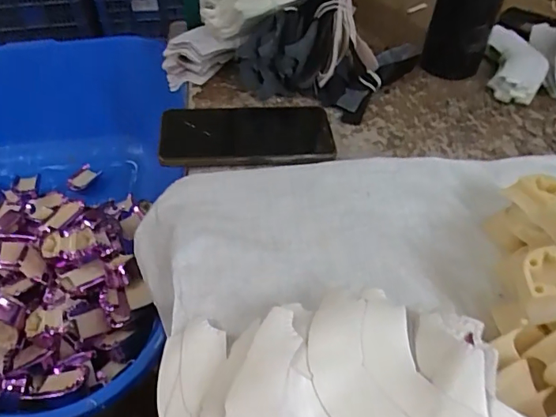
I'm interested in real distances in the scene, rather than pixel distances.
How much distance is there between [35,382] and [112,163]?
1.401 feet

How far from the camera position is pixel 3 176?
2.558 ft

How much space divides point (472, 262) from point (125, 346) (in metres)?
0.33

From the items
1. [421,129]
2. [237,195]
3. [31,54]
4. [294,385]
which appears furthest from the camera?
[31,54]

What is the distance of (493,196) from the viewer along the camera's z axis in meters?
0.42

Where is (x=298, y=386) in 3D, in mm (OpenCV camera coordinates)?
(11, 97, 268)

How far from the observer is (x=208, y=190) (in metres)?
0.41

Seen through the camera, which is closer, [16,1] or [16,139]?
[16,139]

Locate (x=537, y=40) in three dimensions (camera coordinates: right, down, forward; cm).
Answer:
(32.3, -21.0, 62.5)

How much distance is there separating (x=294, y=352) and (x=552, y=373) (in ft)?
0.45

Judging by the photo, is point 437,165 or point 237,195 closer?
point 237,195

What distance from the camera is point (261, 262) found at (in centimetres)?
36.9

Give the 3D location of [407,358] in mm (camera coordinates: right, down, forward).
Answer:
(72, 83, 277)

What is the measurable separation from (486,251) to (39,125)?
71.2 cm

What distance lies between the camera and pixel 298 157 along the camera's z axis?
0.44m

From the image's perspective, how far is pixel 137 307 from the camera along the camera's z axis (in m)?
0.46

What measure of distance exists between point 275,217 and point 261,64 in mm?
191

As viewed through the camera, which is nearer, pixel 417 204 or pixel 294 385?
pixel 294 385

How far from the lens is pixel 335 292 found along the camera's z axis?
32.0cm

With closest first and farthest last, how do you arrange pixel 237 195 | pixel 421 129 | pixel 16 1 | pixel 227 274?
1. pixel 227 274
2. pixel 237 195
3. pixel 421 129
4. pixel 16 1

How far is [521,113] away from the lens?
0.53 m

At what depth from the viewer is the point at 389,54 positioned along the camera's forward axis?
1.814ft

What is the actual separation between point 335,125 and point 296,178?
11.1 cm
